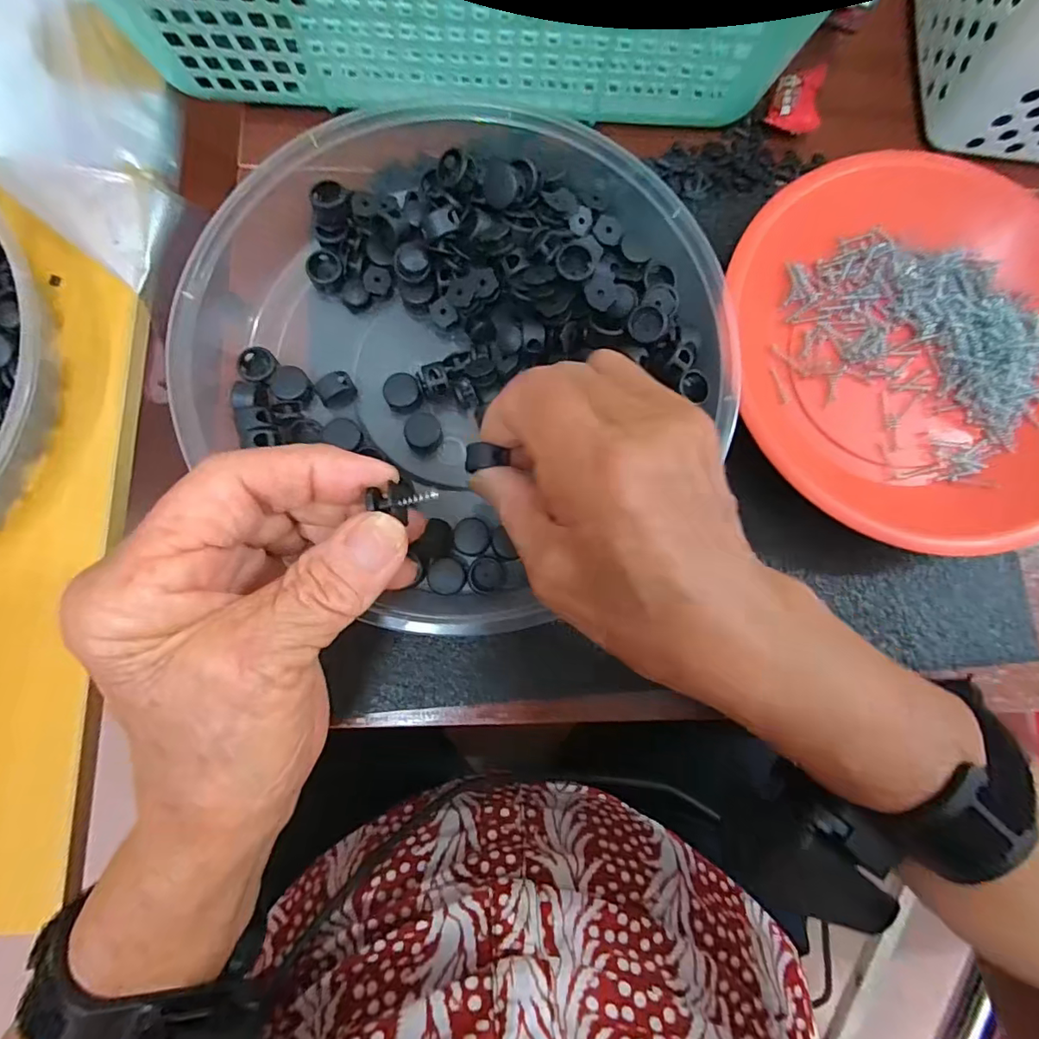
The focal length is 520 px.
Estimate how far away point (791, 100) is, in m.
0.284
